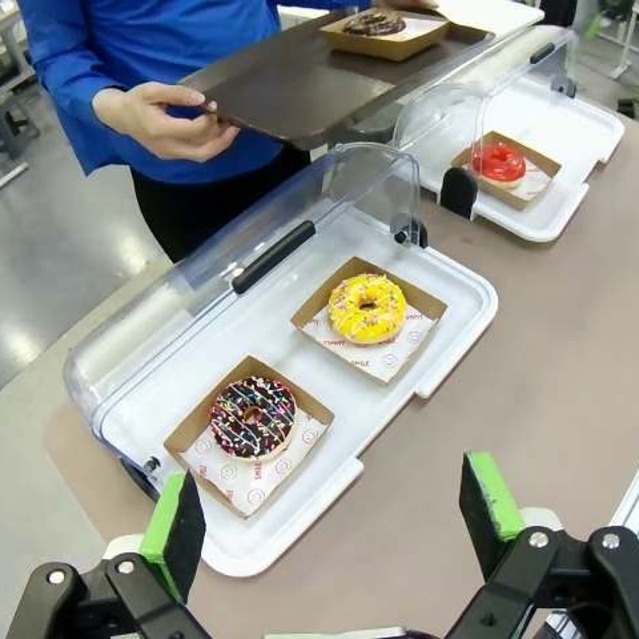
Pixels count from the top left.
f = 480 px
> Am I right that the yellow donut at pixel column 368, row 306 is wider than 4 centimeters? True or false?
True
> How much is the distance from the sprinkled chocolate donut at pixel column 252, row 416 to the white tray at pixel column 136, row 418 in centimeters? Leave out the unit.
16.0
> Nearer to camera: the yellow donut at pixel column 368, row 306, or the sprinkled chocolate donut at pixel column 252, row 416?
sprinkled chocolate donut
